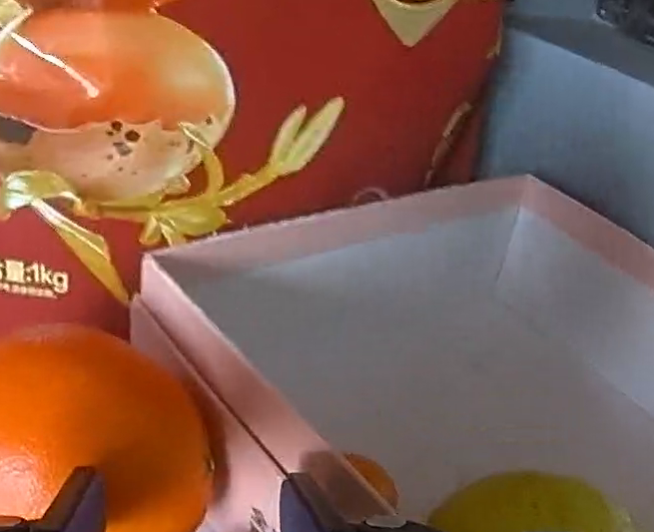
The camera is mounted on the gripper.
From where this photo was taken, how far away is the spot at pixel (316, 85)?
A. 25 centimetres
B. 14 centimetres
A
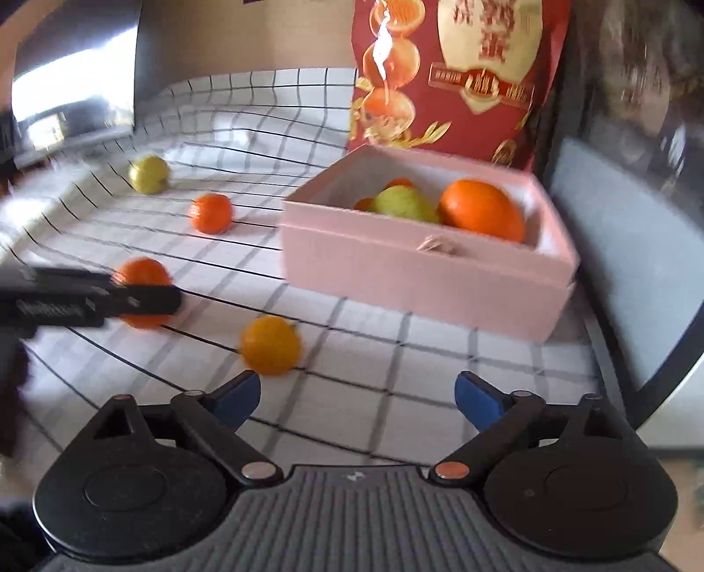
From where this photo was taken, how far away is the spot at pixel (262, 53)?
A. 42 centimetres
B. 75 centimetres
A
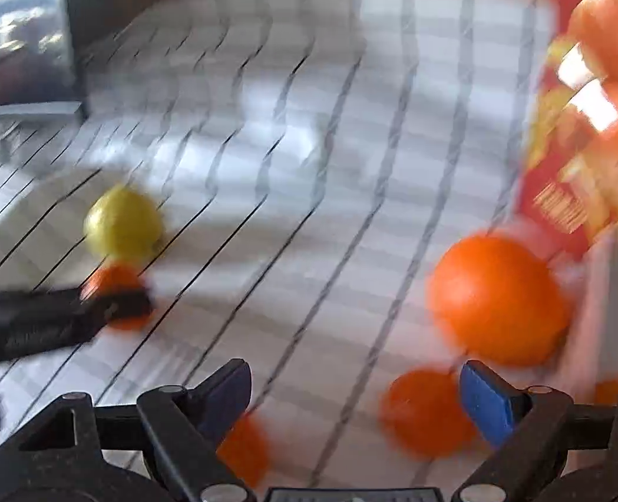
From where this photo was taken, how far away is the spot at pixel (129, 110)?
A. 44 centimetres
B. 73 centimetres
A
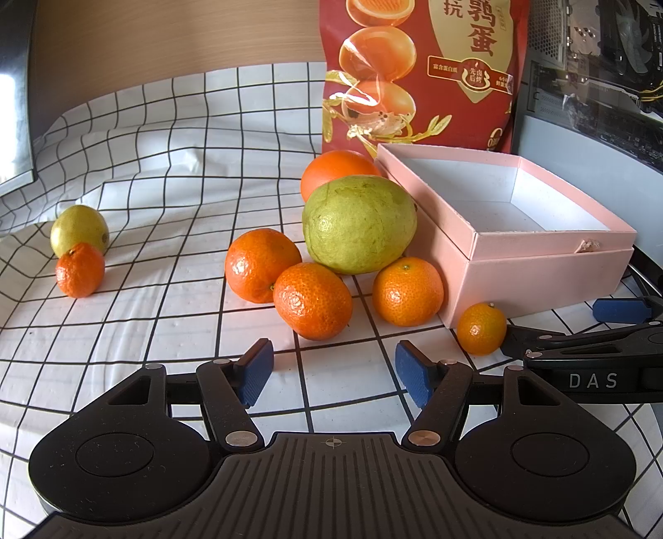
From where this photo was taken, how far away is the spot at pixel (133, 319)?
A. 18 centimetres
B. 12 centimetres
A
